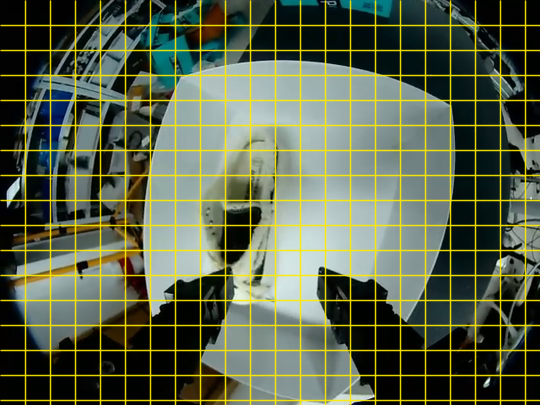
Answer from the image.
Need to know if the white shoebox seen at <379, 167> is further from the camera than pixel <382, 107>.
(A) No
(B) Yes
(B)
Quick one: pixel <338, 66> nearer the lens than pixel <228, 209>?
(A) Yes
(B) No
(A)
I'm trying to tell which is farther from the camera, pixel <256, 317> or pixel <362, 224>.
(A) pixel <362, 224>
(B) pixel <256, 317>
(B)
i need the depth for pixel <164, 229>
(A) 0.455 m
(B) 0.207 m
(B)
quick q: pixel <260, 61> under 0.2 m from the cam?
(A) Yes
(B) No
(A)
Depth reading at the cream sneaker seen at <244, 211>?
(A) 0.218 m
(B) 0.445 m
(A)
